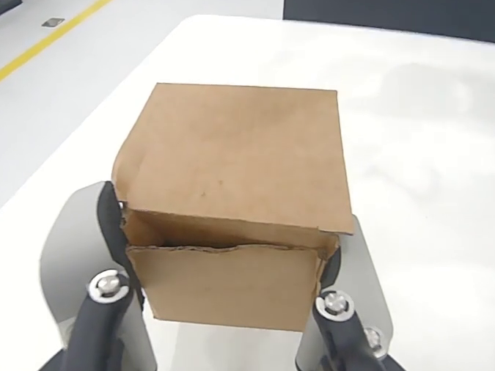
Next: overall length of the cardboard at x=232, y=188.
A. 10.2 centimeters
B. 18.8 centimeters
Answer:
A.
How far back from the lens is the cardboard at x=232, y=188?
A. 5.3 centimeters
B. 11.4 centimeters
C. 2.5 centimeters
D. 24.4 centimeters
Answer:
B.
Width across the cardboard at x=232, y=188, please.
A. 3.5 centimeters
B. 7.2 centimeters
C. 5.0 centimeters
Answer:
B.
